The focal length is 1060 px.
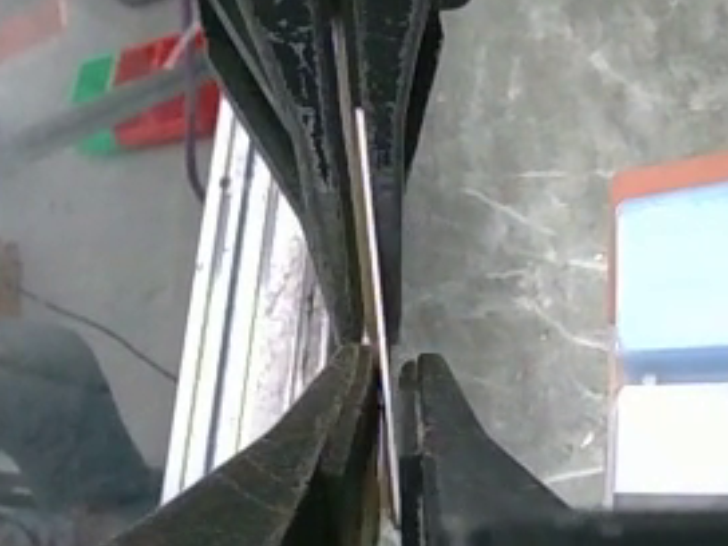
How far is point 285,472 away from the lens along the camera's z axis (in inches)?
3.93

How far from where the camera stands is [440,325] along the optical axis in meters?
0.427

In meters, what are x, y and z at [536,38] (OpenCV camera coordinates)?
(0.074, -0.100, 0.444)

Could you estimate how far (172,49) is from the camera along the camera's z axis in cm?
62.1

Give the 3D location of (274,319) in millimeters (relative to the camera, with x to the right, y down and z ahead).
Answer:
(-40, 21, 485)

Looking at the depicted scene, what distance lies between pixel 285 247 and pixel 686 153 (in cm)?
19.5

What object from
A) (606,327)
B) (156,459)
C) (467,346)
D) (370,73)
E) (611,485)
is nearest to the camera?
(370,73)

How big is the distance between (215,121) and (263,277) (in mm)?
117

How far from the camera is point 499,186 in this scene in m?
0.431

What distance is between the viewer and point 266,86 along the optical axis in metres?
0.187

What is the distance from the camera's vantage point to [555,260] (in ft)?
1.320

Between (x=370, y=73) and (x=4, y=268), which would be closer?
(x=370, y=73)

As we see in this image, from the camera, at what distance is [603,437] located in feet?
1.205

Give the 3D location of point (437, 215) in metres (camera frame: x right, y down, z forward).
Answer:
(0.032, -0.025, 0.446)

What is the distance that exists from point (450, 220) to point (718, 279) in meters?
0.128

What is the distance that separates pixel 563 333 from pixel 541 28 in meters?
0.138

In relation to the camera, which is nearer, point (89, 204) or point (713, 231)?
point (713, 231)

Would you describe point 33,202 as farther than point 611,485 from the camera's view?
Yes

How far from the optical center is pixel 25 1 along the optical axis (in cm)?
75.5

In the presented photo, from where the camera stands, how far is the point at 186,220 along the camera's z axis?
560 mm

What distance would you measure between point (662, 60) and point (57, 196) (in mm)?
388

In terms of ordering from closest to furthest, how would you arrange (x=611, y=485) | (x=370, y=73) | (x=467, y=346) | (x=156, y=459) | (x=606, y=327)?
(x=370, y=73), (x=611, y=485), (x=606, y=327), (x=467, y=346), (x=156, y=459)

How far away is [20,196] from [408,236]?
0.322 metres
